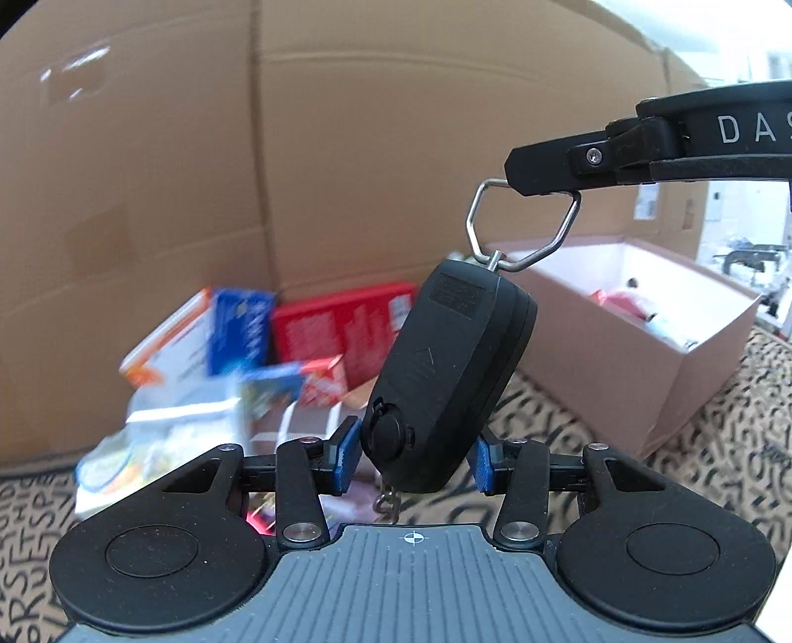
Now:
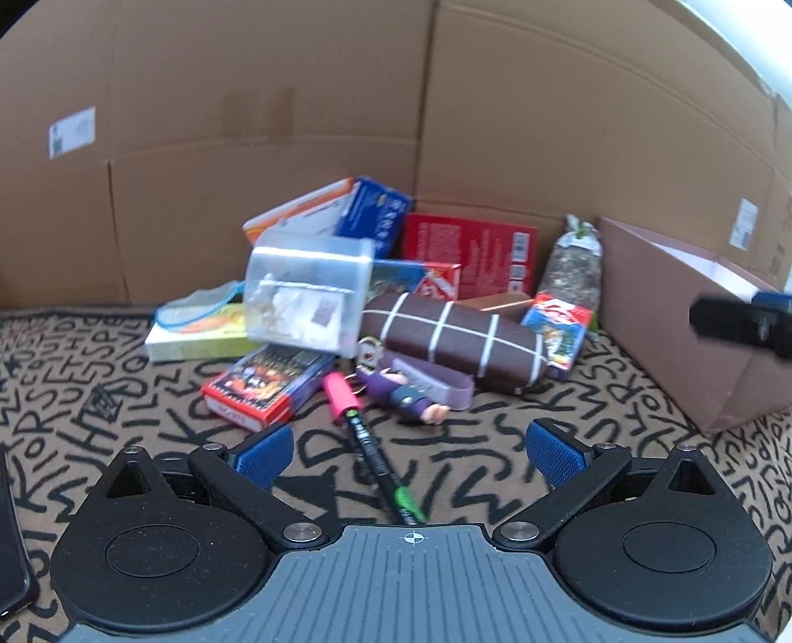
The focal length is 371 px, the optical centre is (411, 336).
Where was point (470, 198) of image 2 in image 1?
[336, 271]
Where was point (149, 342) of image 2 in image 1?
[80, 505]
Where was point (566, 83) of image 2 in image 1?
[419, 109]
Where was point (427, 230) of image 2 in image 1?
[296, 328]
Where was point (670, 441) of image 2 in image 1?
hidden
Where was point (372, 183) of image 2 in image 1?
[229, 294]
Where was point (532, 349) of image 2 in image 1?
hidden
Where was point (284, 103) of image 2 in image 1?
[120, 227]
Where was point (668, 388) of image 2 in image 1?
[590, 418]
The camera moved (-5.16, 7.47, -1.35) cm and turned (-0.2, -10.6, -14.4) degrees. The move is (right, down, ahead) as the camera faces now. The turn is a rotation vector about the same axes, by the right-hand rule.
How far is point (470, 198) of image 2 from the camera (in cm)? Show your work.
Same point in image 1: (336, 271)
Lens distortion: too large to triangulate
Estimated depth ≈ 37.3 cm
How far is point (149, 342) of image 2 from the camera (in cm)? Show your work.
Same point in image 1: (80, 505)
Lens distortion: too large to triangulate
Estimated depth ≈ 26.3 cm
